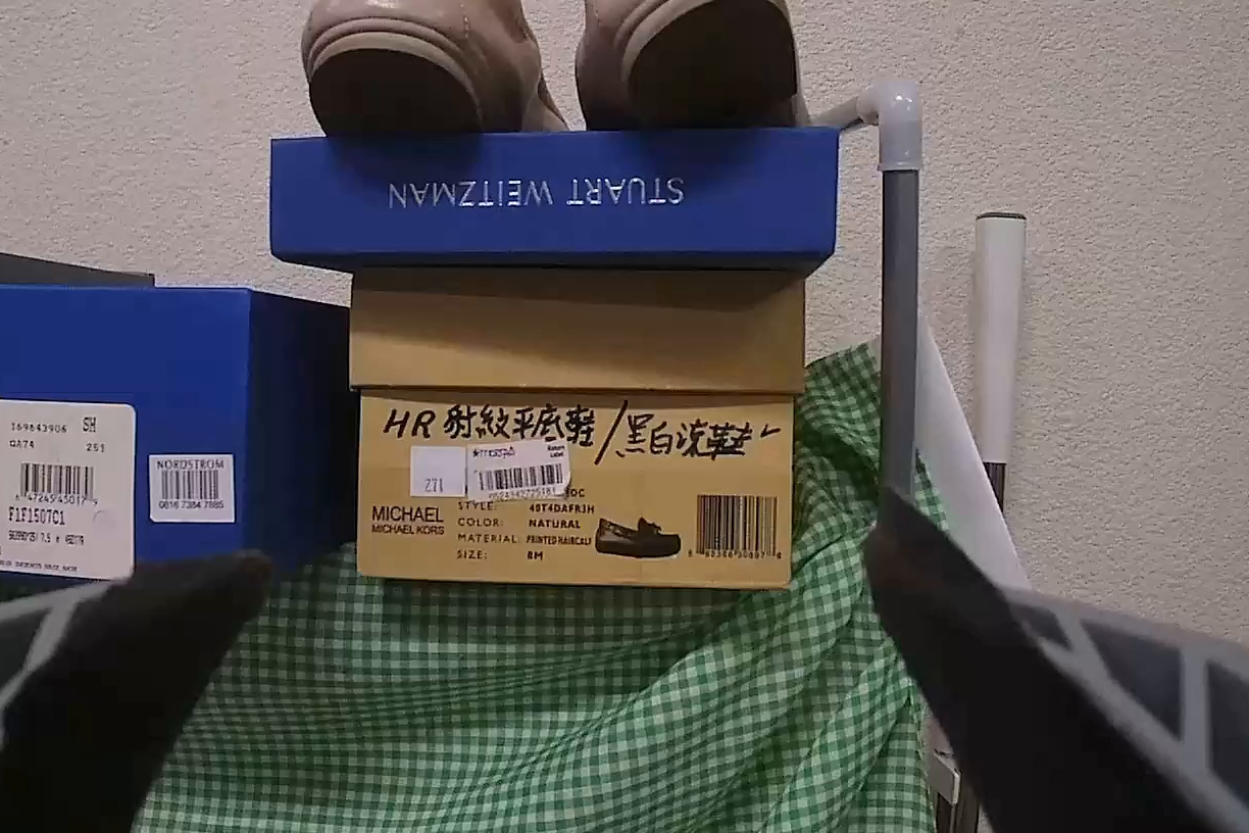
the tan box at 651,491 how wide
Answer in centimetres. 6.2 centimetres.
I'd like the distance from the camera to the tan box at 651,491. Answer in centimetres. 31.4 centimetres.
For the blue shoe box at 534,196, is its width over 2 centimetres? Yes.
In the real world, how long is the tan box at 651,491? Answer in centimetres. 13.9 centimetres.
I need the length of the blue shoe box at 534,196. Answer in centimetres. 16.6 centimetres.
